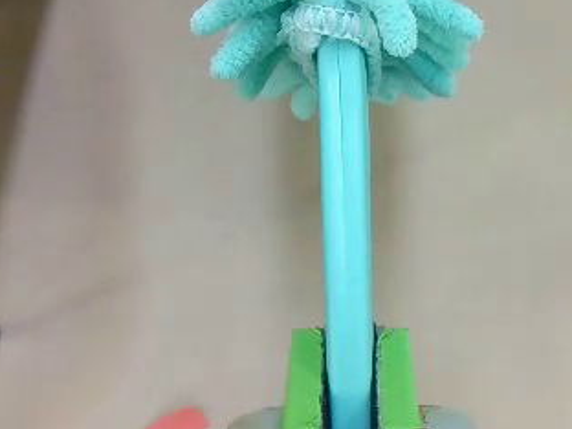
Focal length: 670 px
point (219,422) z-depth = 373 millimeters
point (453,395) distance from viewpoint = 370 millimeters
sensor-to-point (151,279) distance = 396 millimeters
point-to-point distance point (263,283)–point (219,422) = 86 millimeters
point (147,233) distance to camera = 404 millimeters
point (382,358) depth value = 130 millimeters
